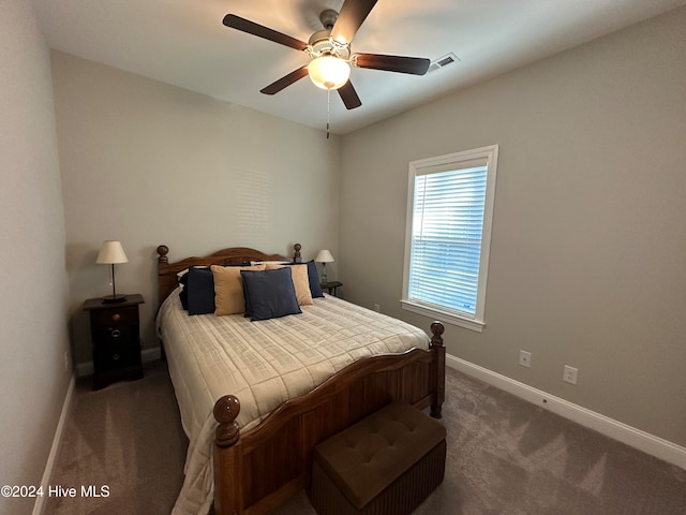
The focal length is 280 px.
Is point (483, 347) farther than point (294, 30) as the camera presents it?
Yes

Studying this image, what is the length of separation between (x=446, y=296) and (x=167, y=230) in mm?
2932

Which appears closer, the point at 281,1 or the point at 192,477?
the point at 192,477

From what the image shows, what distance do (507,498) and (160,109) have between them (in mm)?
3974

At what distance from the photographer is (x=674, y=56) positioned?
5.50 ft

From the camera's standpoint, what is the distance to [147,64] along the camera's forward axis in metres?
2.43

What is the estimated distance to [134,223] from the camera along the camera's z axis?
265 centimetres

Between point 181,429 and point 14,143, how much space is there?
1.89 meters

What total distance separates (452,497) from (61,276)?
10.2 ft

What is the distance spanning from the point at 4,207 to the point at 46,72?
5.39ft

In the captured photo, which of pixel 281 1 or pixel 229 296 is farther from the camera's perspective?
pixel 229 296

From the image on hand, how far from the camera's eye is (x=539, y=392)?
228 cm

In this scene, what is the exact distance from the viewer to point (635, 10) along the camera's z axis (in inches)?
66.4

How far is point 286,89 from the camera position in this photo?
2.75m

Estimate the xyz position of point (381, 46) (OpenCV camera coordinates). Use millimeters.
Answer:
(284, -1574, 2094)

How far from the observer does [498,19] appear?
1789 millimetres

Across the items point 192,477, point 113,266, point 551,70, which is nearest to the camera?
point 192,477

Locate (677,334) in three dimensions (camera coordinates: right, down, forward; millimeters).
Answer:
(2066, 473, 1728)

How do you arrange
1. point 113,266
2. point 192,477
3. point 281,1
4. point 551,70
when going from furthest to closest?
1. point 113,266
2. point 551,70
3. point 281,1
4. point 192,477

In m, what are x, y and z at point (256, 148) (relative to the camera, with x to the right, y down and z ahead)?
(-1.02, -1.29, 3.31)

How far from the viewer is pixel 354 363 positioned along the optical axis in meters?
1.62

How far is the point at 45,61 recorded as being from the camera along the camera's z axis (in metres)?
2.07

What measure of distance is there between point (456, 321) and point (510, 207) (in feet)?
3.91
